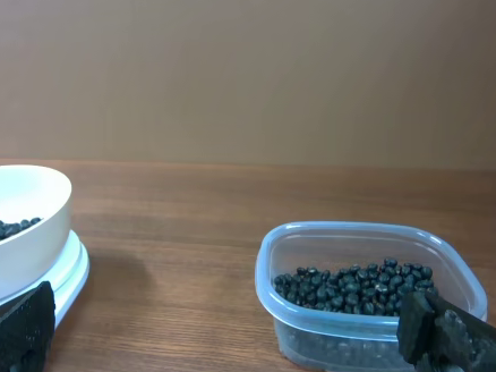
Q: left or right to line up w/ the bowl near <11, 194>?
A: It's left for the bowl near <11, 194>.
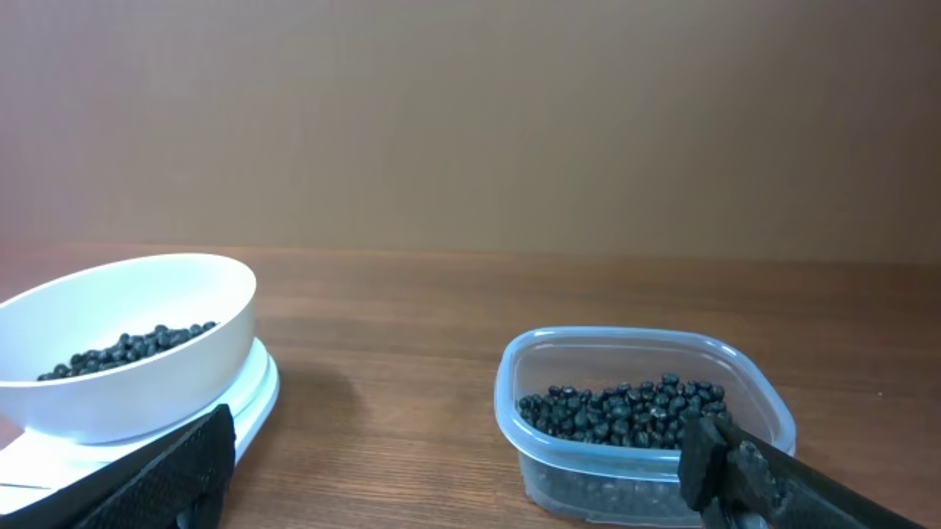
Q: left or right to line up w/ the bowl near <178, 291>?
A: It's left for the bowl near <178, 291>.
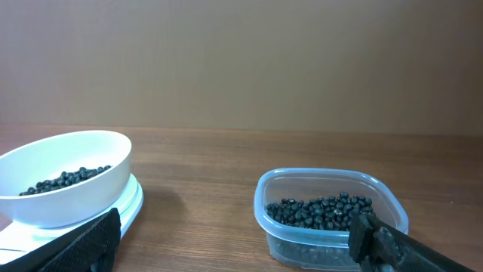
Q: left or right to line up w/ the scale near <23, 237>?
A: It's left for the scale near <23, 237>.
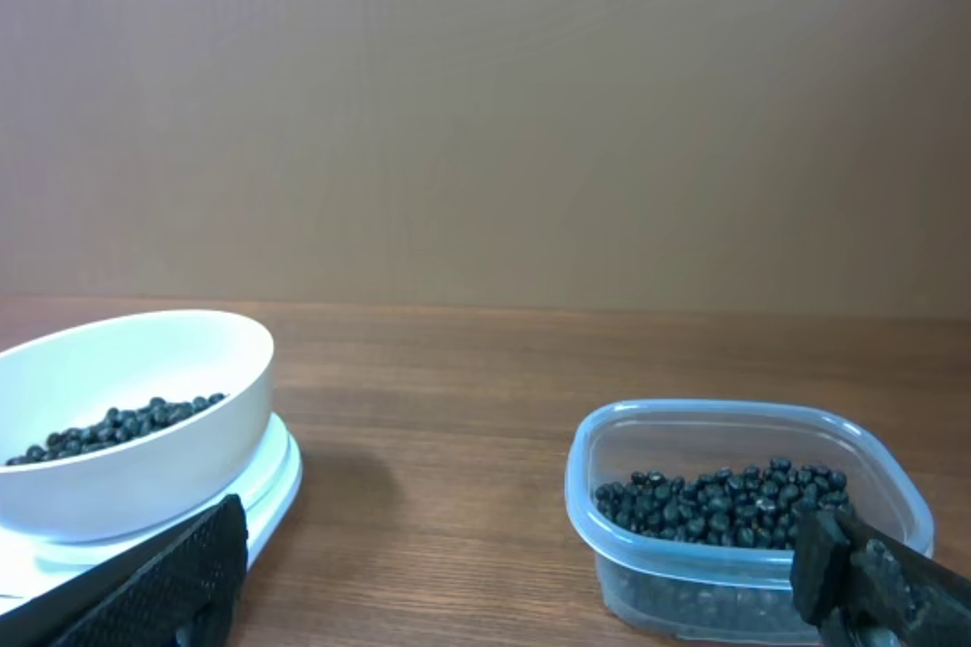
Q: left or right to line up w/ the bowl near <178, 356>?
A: It's left for the bowl near <178, 356>.
